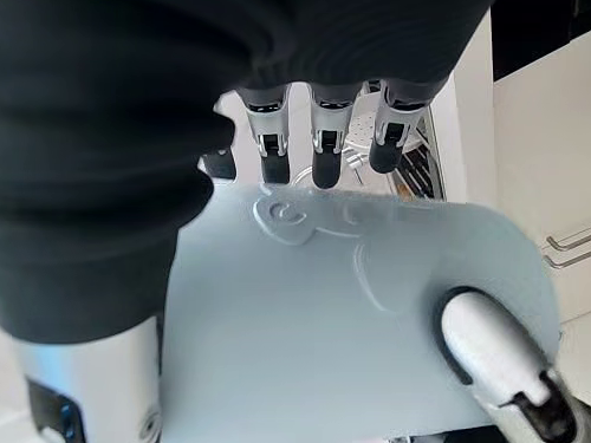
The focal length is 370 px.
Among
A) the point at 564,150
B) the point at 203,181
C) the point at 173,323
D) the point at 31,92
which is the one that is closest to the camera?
the point at 31,92

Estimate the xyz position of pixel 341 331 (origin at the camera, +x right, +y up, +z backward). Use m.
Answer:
(0.013, -0.032, -0.106)

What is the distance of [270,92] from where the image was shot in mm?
122

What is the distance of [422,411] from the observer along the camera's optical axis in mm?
111

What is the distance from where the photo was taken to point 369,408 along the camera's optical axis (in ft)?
0.347

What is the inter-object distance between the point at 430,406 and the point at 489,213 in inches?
2.58

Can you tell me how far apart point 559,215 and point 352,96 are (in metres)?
0.680

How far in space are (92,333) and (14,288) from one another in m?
0.014

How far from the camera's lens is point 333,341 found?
105 mm

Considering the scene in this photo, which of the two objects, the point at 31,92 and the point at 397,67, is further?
the point at 397,67

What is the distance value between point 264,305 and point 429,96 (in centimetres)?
7.9

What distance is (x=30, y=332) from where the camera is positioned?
63mm

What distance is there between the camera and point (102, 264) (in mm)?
63

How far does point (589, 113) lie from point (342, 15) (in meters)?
0.564

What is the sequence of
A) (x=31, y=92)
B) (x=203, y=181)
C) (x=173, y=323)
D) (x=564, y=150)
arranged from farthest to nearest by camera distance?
(x=564, y=150) > (x=173, y=323) > (x=203, y=181) > (x=31, y=92)

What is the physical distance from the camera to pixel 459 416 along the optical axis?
0.116m

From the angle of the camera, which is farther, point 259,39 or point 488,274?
point 488,274

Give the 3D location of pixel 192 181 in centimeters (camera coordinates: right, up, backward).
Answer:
(-1.8, 0.7, -6.3)

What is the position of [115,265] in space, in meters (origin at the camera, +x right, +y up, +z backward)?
(-0.030, -0.007, -0.062)

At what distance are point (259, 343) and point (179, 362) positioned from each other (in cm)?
2.2

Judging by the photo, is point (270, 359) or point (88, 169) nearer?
point (88, 169)

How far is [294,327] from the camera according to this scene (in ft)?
0.339

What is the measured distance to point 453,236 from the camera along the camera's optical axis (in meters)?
0.119
